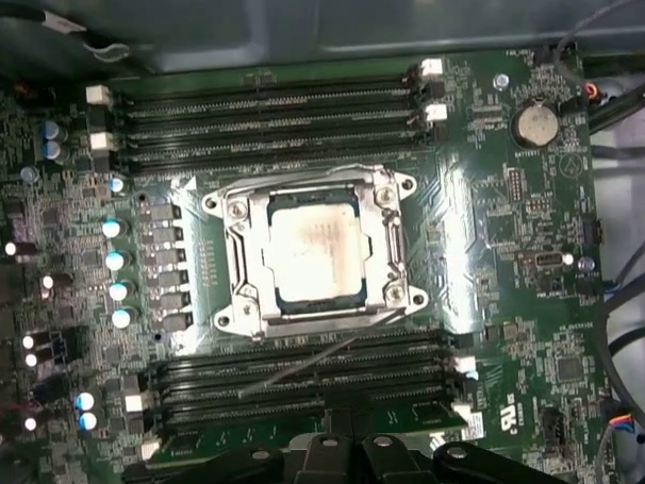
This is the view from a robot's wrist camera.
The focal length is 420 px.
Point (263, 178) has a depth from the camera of 0.20 metres.
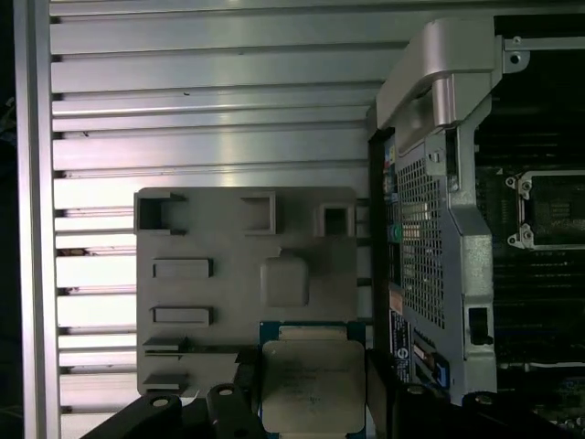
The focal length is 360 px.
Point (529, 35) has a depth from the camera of 0.19 metres.
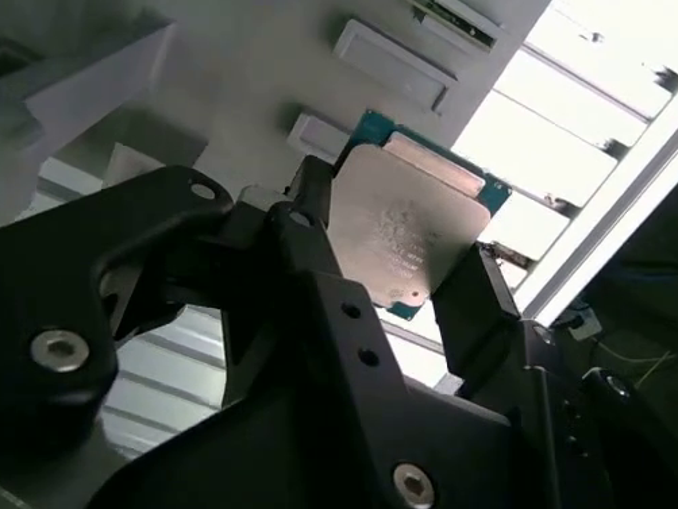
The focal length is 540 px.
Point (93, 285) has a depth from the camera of 0.07 metres.
